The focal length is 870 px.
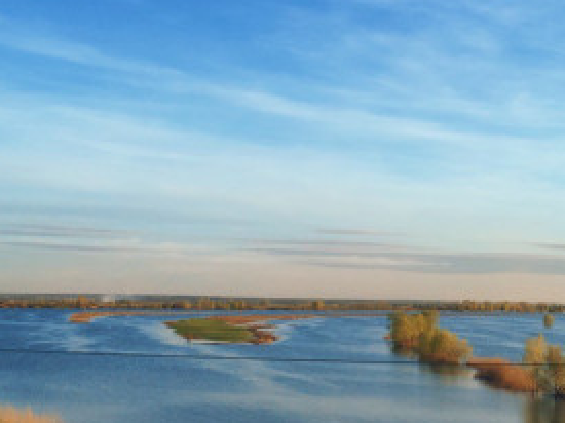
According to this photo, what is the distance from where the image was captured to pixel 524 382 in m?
57.9

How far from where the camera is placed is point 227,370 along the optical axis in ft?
227

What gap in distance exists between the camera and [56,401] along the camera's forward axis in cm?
5107

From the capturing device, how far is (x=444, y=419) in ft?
151

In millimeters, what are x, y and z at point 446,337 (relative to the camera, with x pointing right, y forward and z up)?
(15119, 78978, -11656)

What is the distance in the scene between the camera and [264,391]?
186ft

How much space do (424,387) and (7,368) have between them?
31.0 meters

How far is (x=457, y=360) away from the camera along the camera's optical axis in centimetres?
7718

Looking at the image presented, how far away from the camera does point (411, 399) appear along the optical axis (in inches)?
2121

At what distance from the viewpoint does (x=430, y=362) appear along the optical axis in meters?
77.7

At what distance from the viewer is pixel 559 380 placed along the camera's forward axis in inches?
2125

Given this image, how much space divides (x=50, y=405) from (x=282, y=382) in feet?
56.5

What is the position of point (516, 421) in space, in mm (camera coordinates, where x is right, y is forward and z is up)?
(12409, 45353, -11193)

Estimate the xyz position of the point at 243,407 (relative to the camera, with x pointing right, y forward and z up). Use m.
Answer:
(-2.04, 49.95, -10.97)
